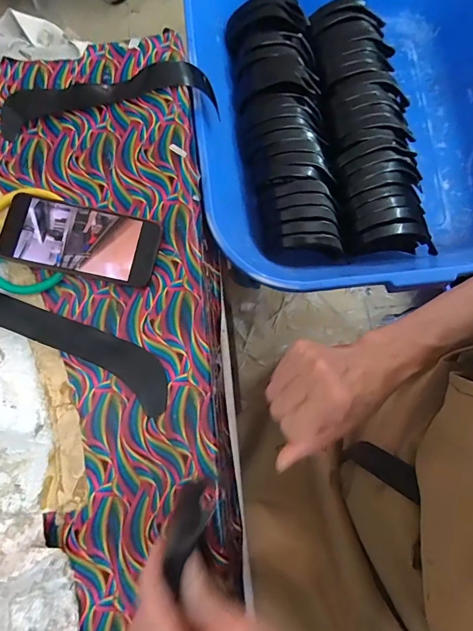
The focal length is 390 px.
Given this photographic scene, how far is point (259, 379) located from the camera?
1098 millimetres

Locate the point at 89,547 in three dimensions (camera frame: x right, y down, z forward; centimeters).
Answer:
(-14.5, 22.4, 39.5)

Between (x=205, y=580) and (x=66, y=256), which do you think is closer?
(x=205, y=580)

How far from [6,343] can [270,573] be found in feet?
1.289

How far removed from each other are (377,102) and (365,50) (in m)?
0.094

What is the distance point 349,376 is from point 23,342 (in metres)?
0.341

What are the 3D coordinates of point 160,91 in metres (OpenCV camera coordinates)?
(-0.093, -0.273, 0.454)

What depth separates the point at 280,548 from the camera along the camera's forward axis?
45.5 cm

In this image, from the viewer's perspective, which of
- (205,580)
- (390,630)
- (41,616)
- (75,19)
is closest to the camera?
(205,580)

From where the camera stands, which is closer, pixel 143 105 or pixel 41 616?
pixel 41 616

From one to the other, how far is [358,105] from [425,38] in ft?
0.915

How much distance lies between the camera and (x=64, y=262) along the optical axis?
1.344ft

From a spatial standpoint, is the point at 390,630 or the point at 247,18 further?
the point at 247,18

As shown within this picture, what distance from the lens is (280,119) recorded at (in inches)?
22.94

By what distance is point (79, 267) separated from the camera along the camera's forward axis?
0.410 meters

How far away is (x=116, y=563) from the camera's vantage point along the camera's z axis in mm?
392

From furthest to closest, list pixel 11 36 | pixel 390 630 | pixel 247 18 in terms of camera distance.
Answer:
pixel 247 18 > pixel 11 36 > pixel 390 630

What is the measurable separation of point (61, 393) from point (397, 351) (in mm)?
333

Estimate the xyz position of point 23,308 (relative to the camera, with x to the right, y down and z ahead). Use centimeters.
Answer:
(-22.9, -1.0, 42.0)

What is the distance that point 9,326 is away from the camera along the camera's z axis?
1.354ft

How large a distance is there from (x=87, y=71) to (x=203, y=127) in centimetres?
15.5

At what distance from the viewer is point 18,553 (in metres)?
0.371

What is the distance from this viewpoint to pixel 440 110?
27.14 inches
